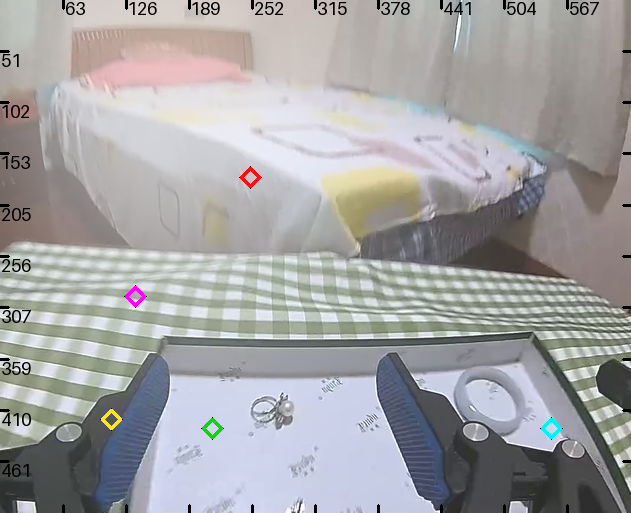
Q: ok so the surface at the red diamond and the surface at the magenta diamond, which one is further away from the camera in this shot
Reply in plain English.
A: That would be the surface at the red diamond.
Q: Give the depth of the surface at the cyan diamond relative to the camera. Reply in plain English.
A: Looks like 24.0 centimeters.
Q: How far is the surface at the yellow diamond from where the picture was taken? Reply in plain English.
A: Around 7.1 centimeters.
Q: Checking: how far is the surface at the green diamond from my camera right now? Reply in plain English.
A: Around 21.3 centimeters.
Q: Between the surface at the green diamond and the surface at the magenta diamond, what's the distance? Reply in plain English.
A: My estimate is 15.7 centimeters.
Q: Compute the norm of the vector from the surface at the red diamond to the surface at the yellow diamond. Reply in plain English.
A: Around 48.4 centimeters.
